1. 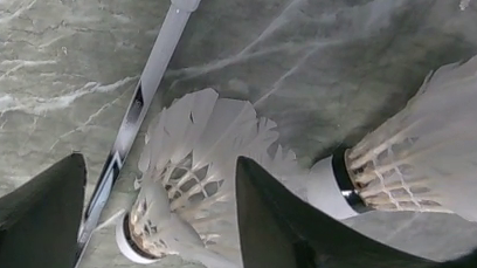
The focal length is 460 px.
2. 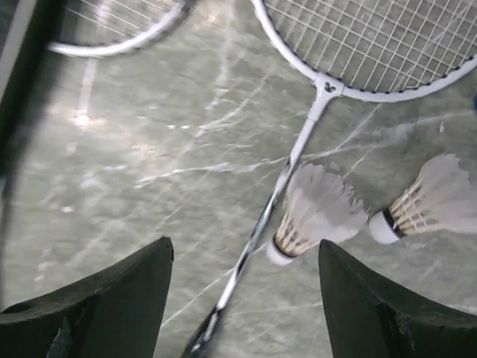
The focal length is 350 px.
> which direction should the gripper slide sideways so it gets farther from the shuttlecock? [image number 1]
left
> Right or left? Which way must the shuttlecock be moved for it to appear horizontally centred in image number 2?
left
